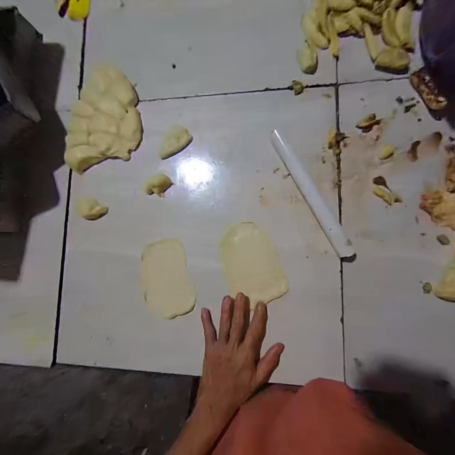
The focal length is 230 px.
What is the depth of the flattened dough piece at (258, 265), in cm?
38.5
